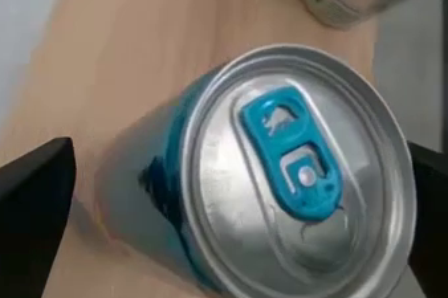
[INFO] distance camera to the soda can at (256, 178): 7.8 centimeters
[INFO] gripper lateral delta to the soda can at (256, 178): 0.4 centimeters right
